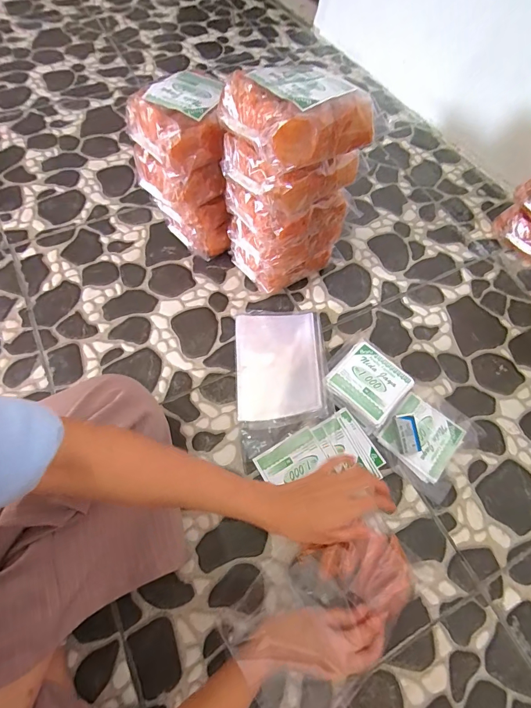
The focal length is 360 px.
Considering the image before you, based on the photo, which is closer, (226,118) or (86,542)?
(86,542)

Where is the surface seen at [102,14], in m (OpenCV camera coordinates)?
(-0.420, -0.875, 0.931)

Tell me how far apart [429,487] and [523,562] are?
13.6cm

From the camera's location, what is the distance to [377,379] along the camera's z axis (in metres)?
0.525

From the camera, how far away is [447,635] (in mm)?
420

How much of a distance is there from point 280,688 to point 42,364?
20.51 inches

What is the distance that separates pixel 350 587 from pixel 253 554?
0.122 meters

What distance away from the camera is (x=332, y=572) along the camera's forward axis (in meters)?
0.401

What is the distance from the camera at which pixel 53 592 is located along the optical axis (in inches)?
13.32

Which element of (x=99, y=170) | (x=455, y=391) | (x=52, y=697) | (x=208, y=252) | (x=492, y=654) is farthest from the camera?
(x=99, y=170)

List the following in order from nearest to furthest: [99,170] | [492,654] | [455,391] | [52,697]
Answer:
1. [52,697]
2. [492,654]
3. [455,391]
4. [99,170]

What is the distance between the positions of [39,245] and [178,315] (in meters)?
0.291

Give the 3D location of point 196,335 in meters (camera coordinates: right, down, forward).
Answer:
(-0.111, -0.030, 0.579)

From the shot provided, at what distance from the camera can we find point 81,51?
2.850ft

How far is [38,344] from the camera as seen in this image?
558 mm

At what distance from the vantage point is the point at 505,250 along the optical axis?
0.683 m

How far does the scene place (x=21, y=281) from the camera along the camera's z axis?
61.2 cm

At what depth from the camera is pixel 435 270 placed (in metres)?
0.660

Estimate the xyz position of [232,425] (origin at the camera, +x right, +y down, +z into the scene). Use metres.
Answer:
(-0.048, 0.104, 0.522)

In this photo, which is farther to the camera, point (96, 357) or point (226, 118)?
point (96, 357)

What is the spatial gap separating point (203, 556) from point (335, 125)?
52.0 cm

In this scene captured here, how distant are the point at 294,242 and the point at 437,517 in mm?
424

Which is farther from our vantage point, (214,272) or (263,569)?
(214,272)
